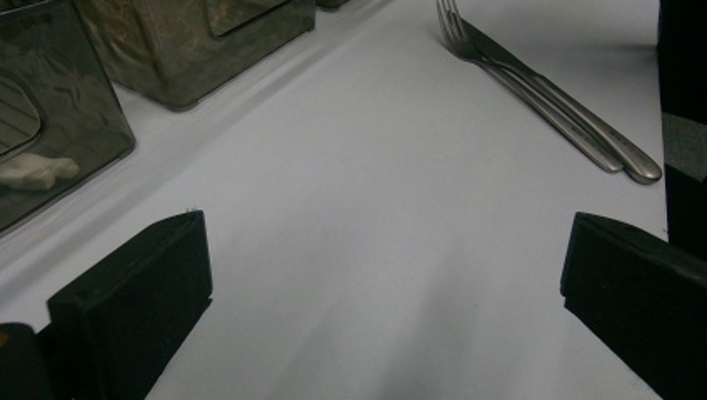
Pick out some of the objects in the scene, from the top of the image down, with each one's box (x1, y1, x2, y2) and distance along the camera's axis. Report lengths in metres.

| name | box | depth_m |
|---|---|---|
| silver fork | [437, 0, 624, 173] | 0.297 |
| transparent grey plastic container | [75, 0, 315, 112] | 0.194 |
| transparent grey plastic container | [0, 0, 135, 235] | 0.155 |
| silver table knife | [462, 20, 662, 185] | 0.208 |
| white object | [0, 153, 80, 190] | 0.150 |

